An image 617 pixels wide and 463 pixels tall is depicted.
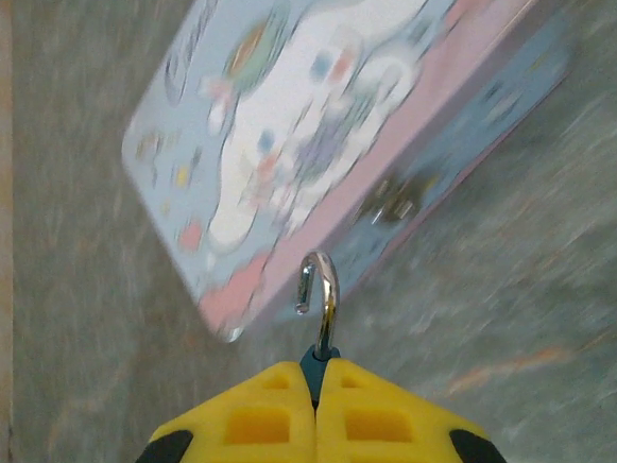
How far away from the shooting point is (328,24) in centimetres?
14.2

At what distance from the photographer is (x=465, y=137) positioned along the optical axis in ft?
0.488

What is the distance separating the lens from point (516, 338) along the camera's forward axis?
172 mm

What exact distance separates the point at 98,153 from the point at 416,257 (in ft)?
1.061

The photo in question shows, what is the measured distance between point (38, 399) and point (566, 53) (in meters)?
0.547

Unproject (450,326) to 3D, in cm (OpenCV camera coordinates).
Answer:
(6.5, 4.4, 18.9)

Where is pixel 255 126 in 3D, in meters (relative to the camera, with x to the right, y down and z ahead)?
(-0.021, -0.041, 0.162)

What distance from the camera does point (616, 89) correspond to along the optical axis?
0.503 ft

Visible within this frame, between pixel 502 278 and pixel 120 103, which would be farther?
pixel 120 103

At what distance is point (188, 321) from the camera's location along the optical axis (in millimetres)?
302

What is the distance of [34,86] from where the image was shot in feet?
1.581

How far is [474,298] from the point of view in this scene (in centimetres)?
18.3

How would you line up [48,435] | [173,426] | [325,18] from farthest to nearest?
1. [48,435]
2. [325,18]
3. [173,426]

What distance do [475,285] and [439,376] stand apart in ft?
0.152

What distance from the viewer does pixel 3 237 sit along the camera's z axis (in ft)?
1.913

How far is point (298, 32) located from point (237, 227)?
7.7 centimetres

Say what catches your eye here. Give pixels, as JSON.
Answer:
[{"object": "padlock", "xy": [320, 299]}]

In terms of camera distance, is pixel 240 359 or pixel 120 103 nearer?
pixel 240 359
